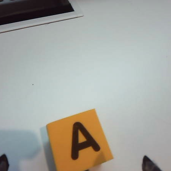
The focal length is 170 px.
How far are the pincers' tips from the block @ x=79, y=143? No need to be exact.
6 centimeters.
